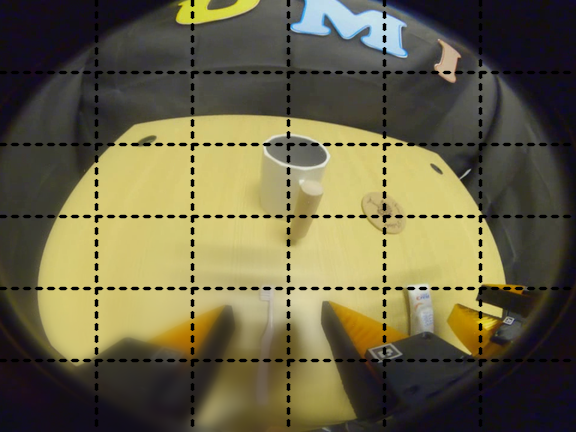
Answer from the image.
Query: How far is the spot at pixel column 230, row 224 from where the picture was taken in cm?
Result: 25.8 centimetres.
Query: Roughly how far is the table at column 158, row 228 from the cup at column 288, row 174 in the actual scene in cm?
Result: The distance is about 20.6 centimetres.
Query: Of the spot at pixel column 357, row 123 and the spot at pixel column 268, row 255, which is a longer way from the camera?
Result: The spot at pixel column 357, row 123 is more distant.
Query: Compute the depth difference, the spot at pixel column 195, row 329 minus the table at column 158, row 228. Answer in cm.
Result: My estimate is -14.2 centimetres.
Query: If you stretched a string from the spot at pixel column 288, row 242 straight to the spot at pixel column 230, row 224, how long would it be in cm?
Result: Best guess: 8.3 centimetres.
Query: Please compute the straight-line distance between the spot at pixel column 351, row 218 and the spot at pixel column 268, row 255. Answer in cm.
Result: Looks like 14.8 centimetres.
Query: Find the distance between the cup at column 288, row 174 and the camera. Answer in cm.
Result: The depth is 21.0 centimetres.
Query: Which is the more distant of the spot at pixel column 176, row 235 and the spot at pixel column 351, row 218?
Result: I'd go with the spot at pixel column 351, row 218.
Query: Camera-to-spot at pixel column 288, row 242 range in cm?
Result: Depth: 25.0 centimetres.
